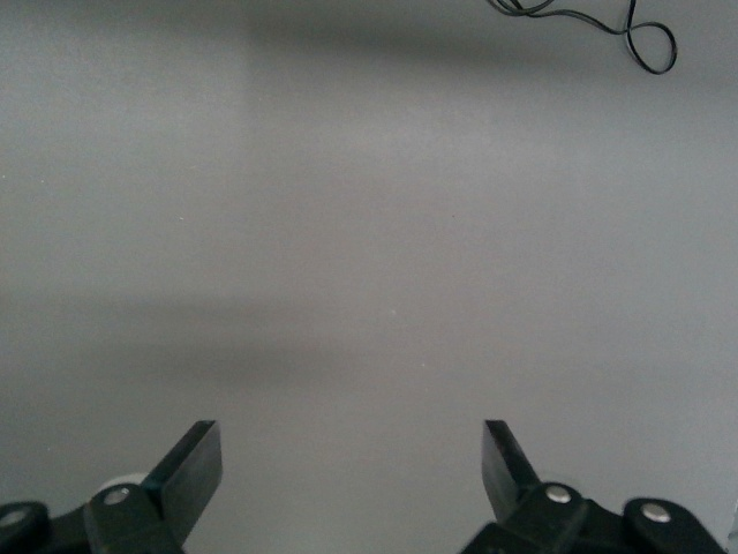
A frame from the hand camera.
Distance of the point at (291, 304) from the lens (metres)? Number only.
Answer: 0.583
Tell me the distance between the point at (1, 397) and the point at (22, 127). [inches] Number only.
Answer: 13.7
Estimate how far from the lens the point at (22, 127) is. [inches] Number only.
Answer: 20.5
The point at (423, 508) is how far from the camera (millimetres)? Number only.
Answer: 660
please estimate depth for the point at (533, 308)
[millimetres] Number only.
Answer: 608
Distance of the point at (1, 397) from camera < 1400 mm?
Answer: yes
